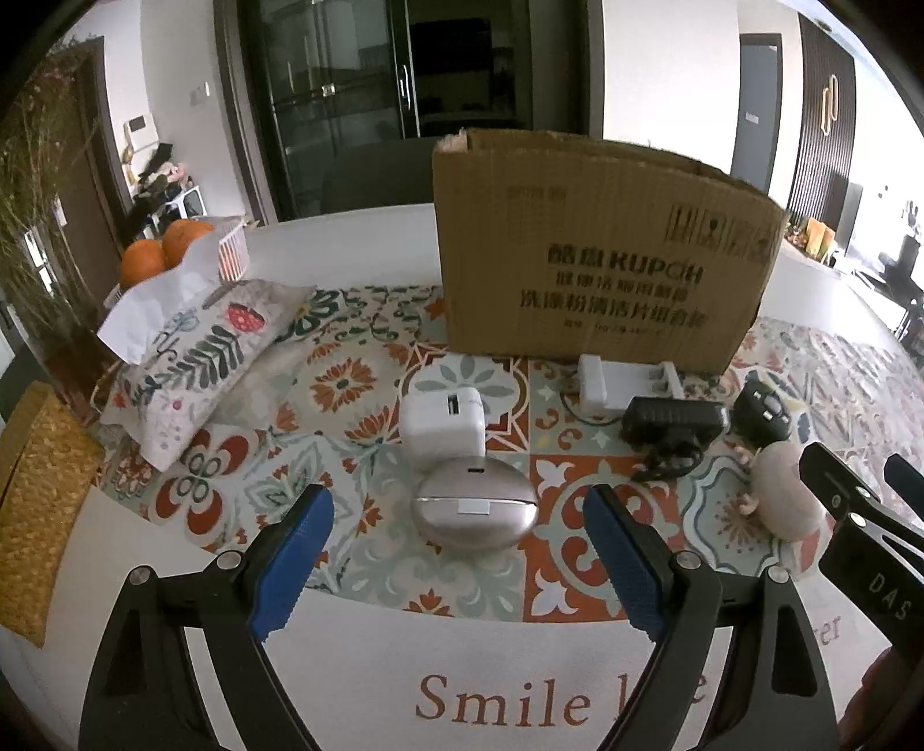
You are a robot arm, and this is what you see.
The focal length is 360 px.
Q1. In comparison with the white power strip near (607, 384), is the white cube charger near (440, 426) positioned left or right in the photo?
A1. left

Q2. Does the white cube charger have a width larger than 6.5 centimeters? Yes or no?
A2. No

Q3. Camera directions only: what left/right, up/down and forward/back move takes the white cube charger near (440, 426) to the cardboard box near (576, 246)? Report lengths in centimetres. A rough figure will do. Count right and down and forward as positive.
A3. (8, -10, 1)

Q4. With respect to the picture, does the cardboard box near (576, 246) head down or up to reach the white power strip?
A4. down

